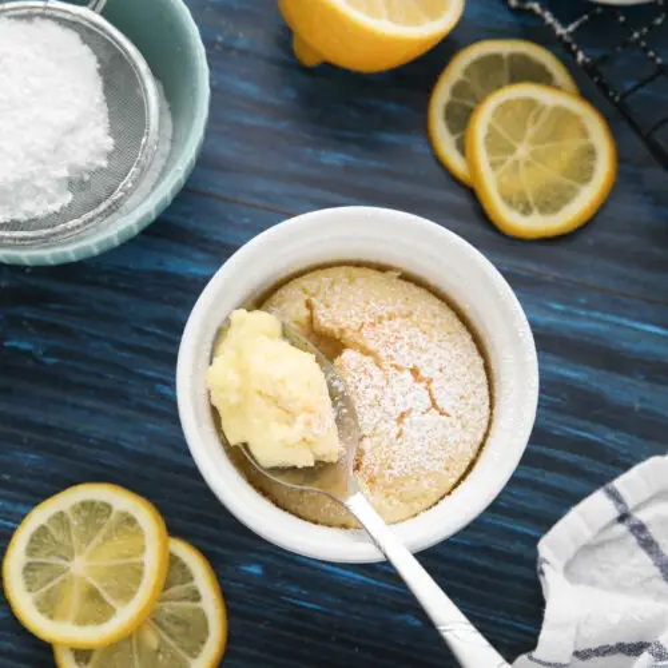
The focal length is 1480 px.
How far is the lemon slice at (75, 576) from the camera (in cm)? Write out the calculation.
Endpoints: (2, 565), (168, 565)
Real span ≈ 5.1 cm
Span in pixels = 168 - 2 = 166 px
Distance = focal length * real span / span in pixels = 1480 * 5.1 / 166 = 45.5 cm
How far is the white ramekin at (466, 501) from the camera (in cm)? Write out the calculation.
Endpoints: (175, 384), (538, 384)
Real span ≈ 10.2 cm
Span in pixels = 538 - 175 = 363 px
Distance = focal length * real span / span in pixels = 1480 * 10.2 / 363 = 41.6 cm
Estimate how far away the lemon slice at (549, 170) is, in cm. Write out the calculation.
Endpoints: (537, 84), (537, 239)
Real span ≈ 5.0 cm
Span in pixels = 239 - 84 = 155 px
Distance = focal length * real span / span in pixels = 1480 * 5.0 / 155 = 47.7 cm
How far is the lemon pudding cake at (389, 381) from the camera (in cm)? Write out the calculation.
Endpoints: (310, 270), (439, 500)
Real span ≈ 7.7 cm
Span in pixels = sqrt((439 - 310)^2 + (500 - 270)^2) = 264 px
Distance = focal length * real span / span in pixels = 1480 * 7.7 / 264 = 43.2 cm
